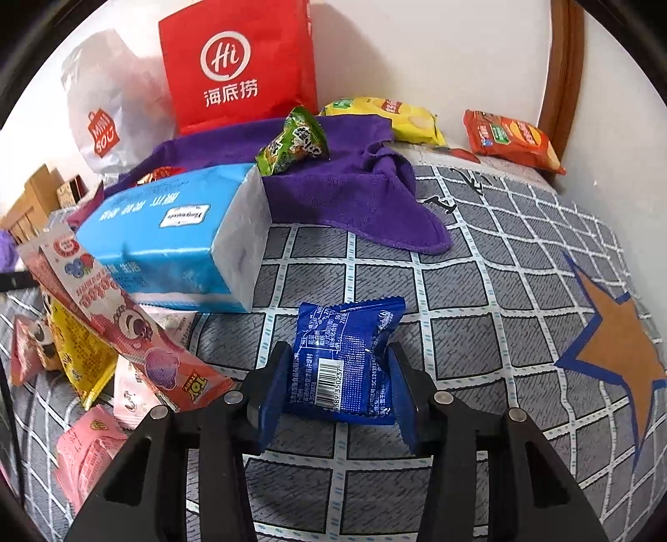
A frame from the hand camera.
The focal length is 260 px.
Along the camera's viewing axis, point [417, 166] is 24.3 centimeters out.
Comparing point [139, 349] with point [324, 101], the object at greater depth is point [324, 101].
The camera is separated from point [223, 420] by 6.4 centimeters.
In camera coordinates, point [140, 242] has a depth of 10.1 centimeters.
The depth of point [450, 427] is 6.0 centimeters.
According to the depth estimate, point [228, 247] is 11.3 centimeters from the camera.
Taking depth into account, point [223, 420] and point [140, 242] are 9.7 centimeters apart.
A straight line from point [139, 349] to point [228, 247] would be 6.2 centimeters long.
